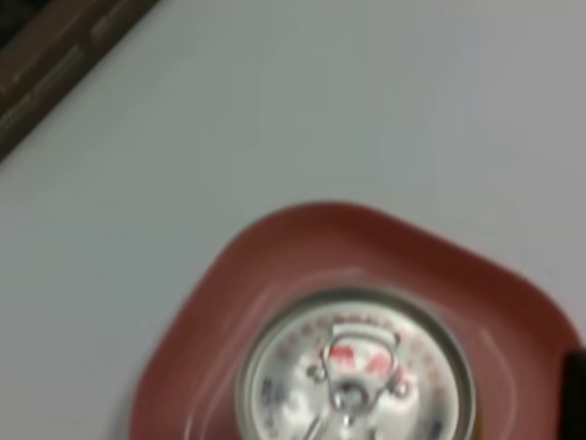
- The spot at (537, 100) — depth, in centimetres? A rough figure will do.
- 41 cm, roughly.
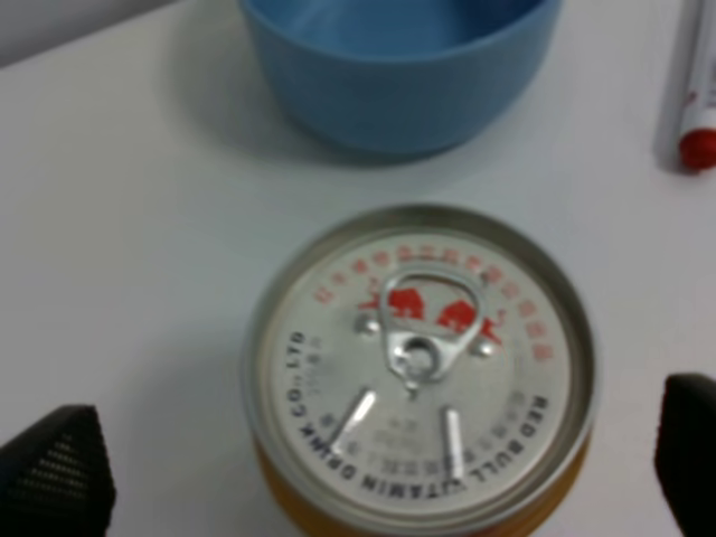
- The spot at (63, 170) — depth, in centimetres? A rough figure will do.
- 33 cm, roughly.
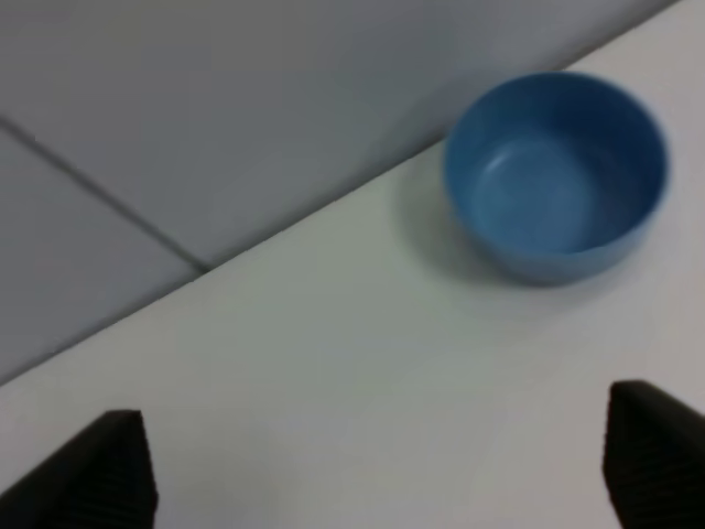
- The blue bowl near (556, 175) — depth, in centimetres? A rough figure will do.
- 39 cm, roughly.
